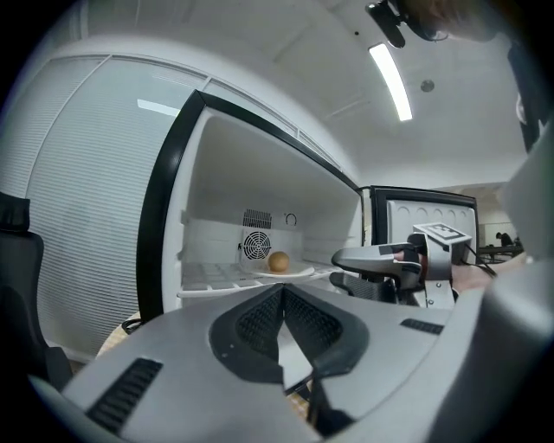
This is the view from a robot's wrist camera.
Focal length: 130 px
Query: Is the distance from the camera to the spot at pixel [224, 266] greater than the distance to the spot at pixel [331, 223]?
Result: no
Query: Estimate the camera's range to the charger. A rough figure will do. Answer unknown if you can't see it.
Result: unknown
Query: Quick one: depth of the round fan grille? A rough figure will do. Answer unknown if you can't see it.
Result: 347 millimetres
Query: Find the distance between the spot at pixel [357, 252] and the camera. A rough figure will do.
Result: 146 millimetres
